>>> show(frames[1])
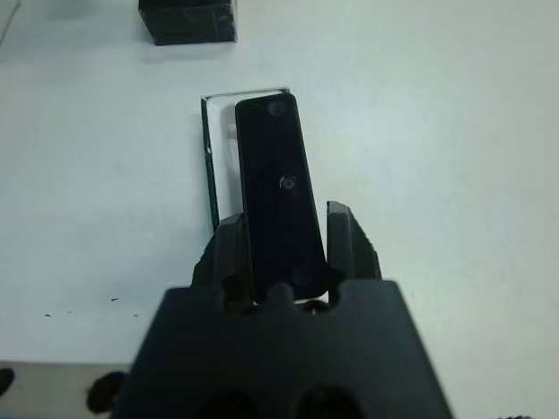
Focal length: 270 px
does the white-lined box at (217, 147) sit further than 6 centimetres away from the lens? yes
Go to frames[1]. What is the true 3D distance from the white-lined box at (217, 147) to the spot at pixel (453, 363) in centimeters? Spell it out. seventeen centimetres
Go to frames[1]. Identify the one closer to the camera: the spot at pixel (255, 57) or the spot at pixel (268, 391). the spot at pixel (268, 391)
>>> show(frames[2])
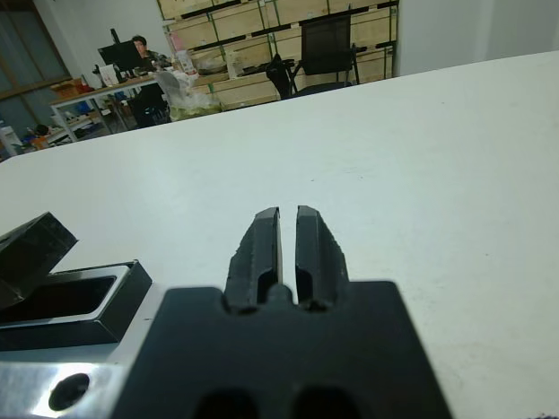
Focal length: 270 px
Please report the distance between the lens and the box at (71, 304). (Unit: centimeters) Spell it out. sixteen centimetres
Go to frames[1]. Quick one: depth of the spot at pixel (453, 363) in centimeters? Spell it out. fourteen centimetres
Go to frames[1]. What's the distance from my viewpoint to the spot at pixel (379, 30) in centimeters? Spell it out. nineteen centimetres
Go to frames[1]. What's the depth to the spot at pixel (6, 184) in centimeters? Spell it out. sixteen centimetres
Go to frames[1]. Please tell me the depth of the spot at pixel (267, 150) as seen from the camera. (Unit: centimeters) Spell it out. twelve centimetres
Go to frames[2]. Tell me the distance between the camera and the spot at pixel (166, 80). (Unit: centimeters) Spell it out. two hundred forty-nine centimetres
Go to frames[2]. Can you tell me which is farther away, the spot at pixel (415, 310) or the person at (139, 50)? the person at (139, 50)
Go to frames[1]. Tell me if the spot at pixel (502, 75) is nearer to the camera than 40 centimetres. yes
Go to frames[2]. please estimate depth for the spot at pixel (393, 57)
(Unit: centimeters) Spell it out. two hundred thirty-five centimetres
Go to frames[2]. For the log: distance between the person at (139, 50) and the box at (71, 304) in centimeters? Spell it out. four hundred centimetres
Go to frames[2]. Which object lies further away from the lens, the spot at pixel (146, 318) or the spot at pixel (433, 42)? the spot at pixel (433, 42)
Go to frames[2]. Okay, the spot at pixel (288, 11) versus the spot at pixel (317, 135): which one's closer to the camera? the spot at pixel (317, 135)
